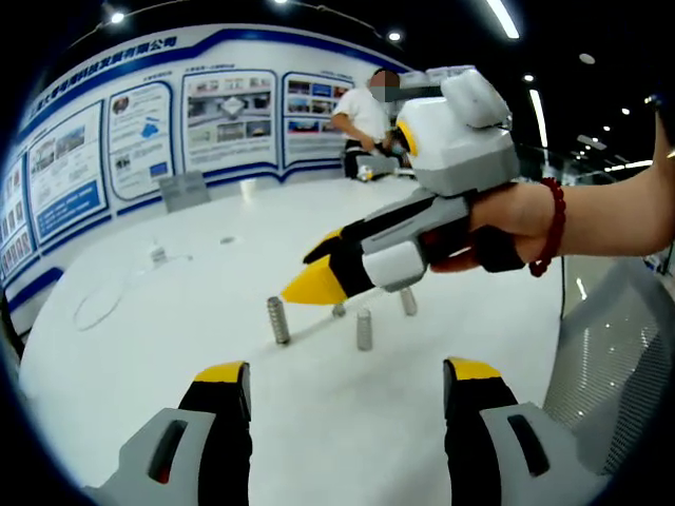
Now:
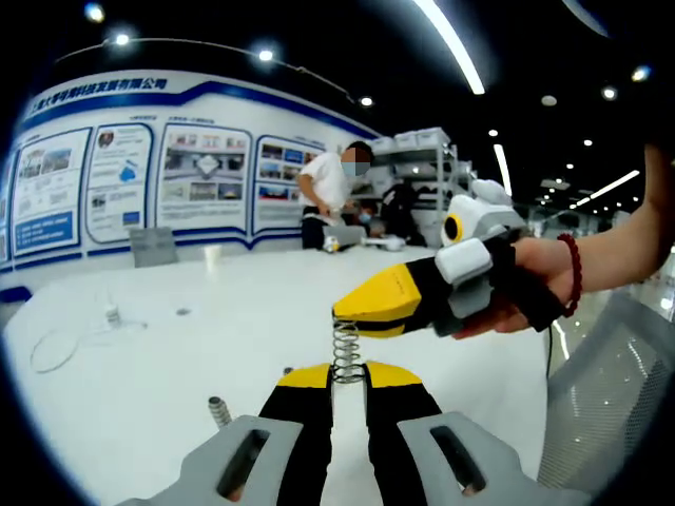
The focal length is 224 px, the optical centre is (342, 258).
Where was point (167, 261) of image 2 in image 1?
[200, 202]
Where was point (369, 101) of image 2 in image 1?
[397, 36]
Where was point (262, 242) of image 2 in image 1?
[294, 174]
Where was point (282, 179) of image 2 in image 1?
[311, 113]
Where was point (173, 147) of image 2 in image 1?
[194, 95]
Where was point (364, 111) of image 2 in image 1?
[393, 46]
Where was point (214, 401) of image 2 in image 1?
[272, 300]
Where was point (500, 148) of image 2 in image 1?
[536, 94]
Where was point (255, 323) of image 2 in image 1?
[298, 242]
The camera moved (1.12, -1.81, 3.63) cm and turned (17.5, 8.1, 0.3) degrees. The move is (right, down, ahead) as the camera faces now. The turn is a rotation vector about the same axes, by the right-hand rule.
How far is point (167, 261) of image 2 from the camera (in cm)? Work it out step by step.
Same point in image 1: (200, 202)
Lens distortion: too large to triangulate
Depth by eye: about 138.5 cm
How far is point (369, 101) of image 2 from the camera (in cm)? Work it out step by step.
Same point in image 1: (397, 36)
Lens distortion: too large to triangulate
Depth by eye: about 247.2 cm
